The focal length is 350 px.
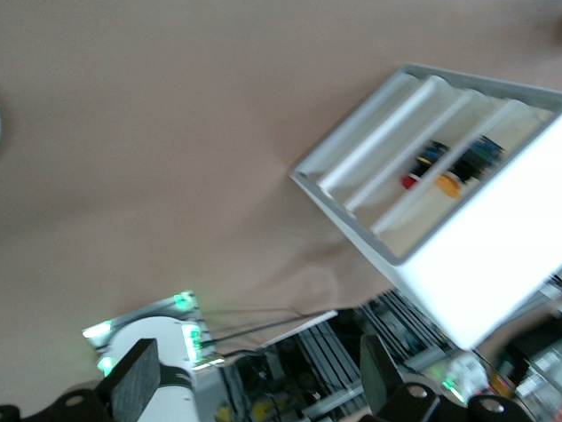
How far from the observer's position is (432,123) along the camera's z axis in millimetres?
489

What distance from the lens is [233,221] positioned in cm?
61.9

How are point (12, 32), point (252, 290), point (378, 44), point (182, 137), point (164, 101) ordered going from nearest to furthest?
1. point (12, 32)
2. point (164, 101)
3. point (182, 137)
4. point (378, 44)
5. point (252, 290)

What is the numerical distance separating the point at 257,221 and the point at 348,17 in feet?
1.199

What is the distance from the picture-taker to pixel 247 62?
0.490 meters

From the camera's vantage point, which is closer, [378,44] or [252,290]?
[378,44]

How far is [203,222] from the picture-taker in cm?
59.5

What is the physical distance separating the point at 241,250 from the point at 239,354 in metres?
0.313

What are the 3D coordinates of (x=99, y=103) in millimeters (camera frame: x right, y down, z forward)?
(-232, -138, 440)

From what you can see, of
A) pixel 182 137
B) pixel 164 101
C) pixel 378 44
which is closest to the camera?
pixel 164 101

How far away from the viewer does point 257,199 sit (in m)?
0.617

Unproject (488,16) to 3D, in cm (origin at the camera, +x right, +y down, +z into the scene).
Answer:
(37.6, -35.3, 62.0)

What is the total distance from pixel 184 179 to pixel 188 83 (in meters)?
0.146

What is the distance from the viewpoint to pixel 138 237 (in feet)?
1.833

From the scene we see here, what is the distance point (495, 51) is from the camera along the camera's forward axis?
0.669 m

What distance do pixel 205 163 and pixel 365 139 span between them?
9.97 inches

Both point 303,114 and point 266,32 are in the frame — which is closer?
point 266,32

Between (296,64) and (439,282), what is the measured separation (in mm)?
370

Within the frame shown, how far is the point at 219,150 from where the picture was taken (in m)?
0.541

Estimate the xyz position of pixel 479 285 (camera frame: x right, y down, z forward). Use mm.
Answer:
(275, 103, 470)

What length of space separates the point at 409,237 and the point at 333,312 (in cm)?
52.6

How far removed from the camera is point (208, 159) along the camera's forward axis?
1.772 ft

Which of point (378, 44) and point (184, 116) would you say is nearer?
point (184, 116)
